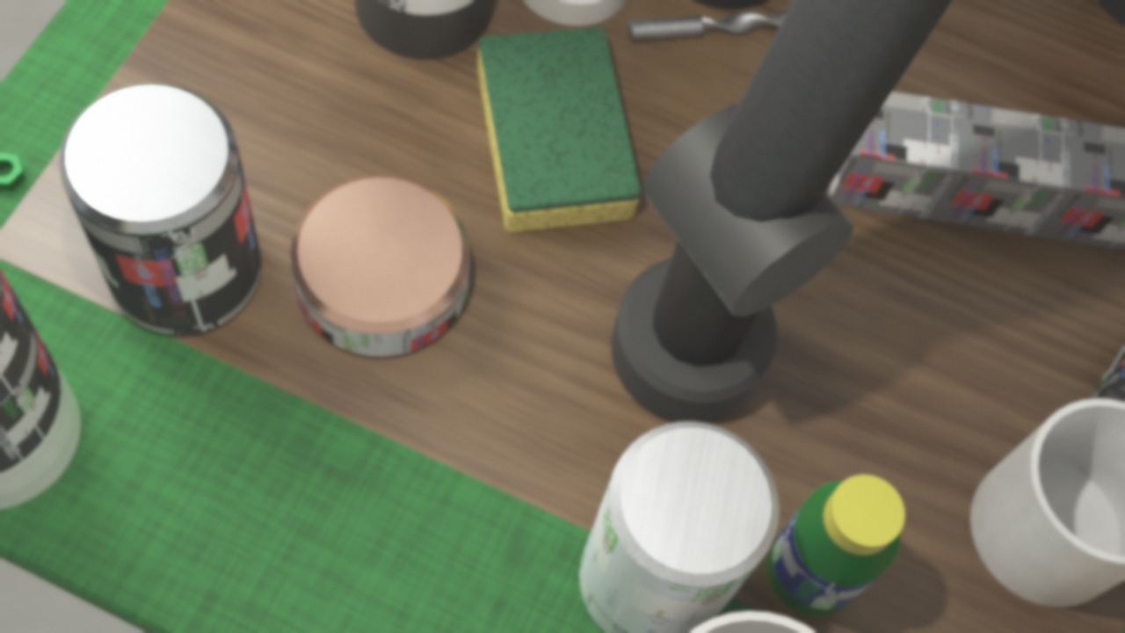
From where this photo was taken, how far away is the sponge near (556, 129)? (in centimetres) 72.4 centimetres
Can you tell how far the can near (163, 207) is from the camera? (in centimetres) 59.3 centimetres
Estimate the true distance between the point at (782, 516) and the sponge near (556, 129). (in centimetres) 22.2 centimetres
